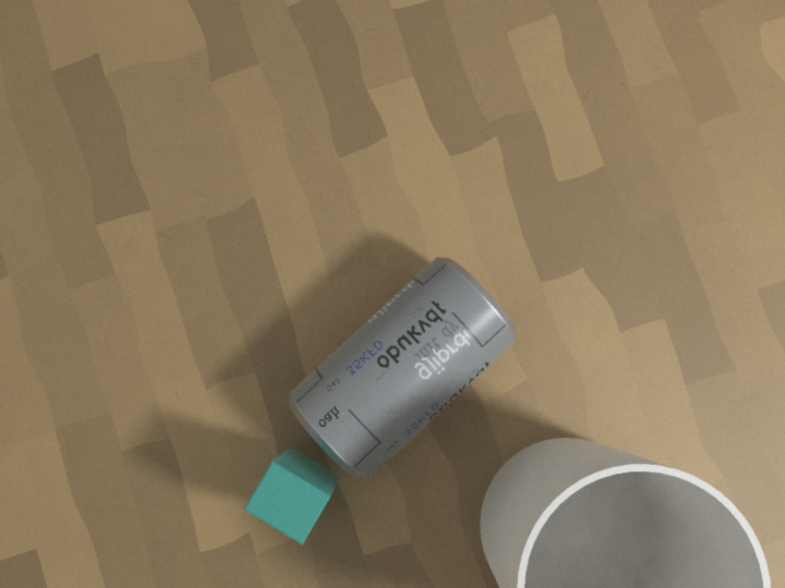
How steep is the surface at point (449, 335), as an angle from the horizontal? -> 8 degrees
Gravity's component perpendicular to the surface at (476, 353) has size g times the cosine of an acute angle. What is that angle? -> 42 degrees
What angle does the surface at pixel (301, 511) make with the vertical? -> 90 degrees
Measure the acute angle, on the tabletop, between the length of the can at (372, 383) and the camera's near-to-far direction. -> 44 degrees
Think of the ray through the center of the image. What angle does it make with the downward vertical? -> 5 degrees
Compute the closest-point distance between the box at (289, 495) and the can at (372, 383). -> 11mm
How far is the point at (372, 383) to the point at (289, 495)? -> 71mm
